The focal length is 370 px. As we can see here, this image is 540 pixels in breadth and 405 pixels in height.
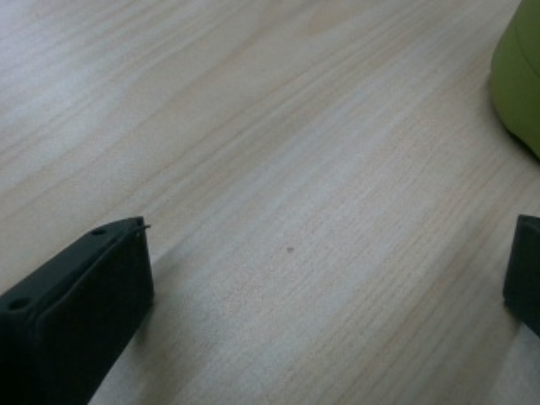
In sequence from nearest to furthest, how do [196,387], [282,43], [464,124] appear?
[196,387] < [464,124] < [282,43]

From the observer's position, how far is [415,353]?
89 mm

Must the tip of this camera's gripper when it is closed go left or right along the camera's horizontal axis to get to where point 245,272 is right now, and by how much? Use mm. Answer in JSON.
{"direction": "left", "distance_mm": 25}

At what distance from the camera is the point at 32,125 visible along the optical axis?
0.129 meters

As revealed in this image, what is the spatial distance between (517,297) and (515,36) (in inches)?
2.95

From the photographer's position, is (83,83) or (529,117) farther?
(83,83)

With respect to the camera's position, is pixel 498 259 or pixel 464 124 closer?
pixel 498 259

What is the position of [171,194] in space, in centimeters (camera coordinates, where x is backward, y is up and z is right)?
(-11.3, 0.2, -2.9)

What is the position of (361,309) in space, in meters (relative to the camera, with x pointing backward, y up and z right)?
(-0.094, -0.028, 0.024)

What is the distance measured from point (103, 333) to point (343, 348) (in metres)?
0.055

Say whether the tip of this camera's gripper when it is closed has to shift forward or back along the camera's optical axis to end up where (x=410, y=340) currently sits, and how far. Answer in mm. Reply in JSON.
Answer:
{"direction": "back", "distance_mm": 22}

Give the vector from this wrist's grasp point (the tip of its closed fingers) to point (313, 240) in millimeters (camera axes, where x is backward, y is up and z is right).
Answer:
(9, -3, -6)

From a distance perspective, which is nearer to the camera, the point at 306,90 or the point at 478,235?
the point at 478,235

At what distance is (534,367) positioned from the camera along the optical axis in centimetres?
8.5

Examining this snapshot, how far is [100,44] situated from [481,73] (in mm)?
145

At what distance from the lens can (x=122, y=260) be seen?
7.4cm

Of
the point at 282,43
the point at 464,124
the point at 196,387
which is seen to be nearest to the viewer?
the point at 196,387

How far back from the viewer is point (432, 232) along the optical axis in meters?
0.103

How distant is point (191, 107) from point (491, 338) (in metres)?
0.114

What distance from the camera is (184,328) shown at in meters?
0.095

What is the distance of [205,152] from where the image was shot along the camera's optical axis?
120 millimetres

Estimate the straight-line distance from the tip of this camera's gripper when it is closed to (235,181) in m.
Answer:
0.032

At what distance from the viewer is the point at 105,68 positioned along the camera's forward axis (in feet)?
0.458

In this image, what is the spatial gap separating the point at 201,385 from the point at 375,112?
9.8 centimetres

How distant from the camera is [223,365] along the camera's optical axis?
91mm

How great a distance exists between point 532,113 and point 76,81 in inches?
5.96

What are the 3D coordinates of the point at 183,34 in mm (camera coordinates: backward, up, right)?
(-146, 66, -34)
